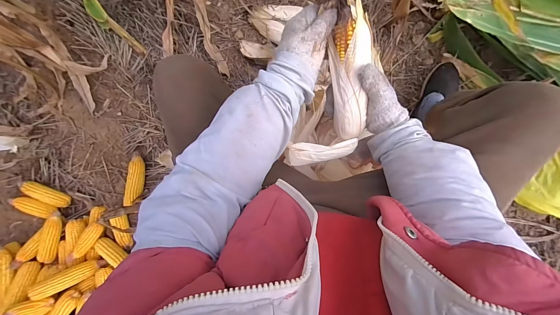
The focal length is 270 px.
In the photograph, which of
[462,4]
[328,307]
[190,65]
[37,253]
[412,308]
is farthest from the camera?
[37,253]

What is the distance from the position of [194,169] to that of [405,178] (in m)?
0.30

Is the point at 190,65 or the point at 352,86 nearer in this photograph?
the point at 352,86

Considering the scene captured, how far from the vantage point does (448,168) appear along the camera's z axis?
0.38m

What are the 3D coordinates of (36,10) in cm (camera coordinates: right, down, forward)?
(-89.1, -53.9, 98.2)

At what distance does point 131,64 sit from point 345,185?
0.91 m

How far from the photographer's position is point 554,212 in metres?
0.69

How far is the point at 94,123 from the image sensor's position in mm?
995

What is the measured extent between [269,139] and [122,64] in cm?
87.3

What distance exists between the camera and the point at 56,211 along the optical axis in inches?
36.71

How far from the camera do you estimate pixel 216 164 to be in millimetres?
347

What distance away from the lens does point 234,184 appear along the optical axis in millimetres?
347

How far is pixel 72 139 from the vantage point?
38.45 inches

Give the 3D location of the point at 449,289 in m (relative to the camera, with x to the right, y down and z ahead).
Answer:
(0.117, 0.091, 0.186)

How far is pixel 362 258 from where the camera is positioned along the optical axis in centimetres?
28.7

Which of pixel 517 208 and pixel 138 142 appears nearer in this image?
pixel 517 208

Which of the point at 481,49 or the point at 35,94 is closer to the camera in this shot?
the point at 481,49

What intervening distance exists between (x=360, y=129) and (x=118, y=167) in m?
0.89

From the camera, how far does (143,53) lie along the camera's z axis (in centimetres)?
96.1

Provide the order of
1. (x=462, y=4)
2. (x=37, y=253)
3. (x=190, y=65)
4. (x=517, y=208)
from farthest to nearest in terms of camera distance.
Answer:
(x=37, y=253)
(x=517, y=208)
(x=462, y=4)
(x=190, y=65)

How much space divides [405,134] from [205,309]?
374 millimetres

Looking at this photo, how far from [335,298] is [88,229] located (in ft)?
3.16

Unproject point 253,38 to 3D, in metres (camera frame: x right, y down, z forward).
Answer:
(-0.091, -0.412, 0.927)
